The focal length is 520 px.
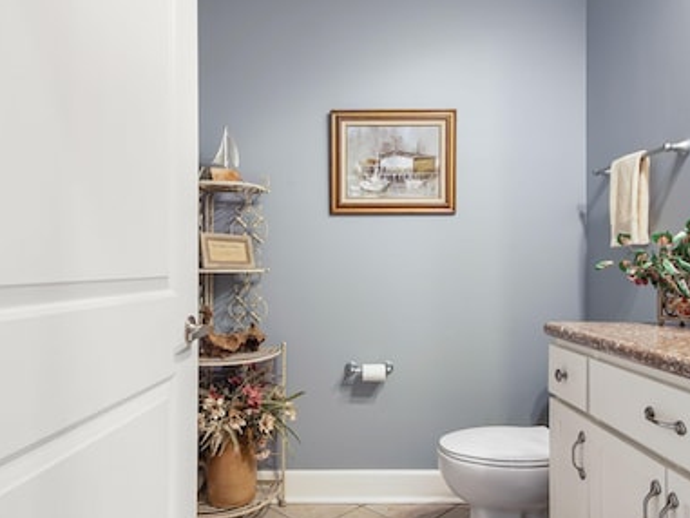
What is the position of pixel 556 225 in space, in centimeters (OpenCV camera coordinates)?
(96, -15, 240)

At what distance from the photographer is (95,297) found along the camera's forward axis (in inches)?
31.4

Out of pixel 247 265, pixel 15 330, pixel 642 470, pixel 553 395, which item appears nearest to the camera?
pixel 15 330

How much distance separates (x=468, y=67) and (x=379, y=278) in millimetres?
1036

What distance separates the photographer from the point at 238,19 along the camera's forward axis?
2.40 meters

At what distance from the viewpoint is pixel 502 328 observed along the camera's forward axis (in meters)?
2.40

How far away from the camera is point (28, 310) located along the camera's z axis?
0.65 meters

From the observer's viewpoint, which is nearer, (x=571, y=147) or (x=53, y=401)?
(x=53, y=401)

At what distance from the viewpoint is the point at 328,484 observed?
2.36 meters

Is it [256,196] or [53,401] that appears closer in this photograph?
[53,401]

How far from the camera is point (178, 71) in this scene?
1.07 m

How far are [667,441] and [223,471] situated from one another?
161 centimetres

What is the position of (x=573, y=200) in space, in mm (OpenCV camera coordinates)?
(1028, -267, 2405)

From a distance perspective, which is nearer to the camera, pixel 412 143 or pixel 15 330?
pixel 15 330

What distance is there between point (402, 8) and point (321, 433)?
1.98 m

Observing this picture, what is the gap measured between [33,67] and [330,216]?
1.77 m

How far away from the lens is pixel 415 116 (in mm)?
2390

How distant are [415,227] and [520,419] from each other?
985mm

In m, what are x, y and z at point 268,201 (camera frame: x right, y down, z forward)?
(-0.35, -0.26, 2.39)

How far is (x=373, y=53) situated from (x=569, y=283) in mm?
1371

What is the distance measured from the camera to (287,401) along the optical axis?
2.27 metres

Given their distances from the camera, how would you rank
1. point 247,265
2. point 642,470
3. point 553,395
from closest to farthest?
point 642,470, point 553,395, point 247,265

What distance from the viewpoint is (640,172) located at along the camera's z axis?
1.86 m
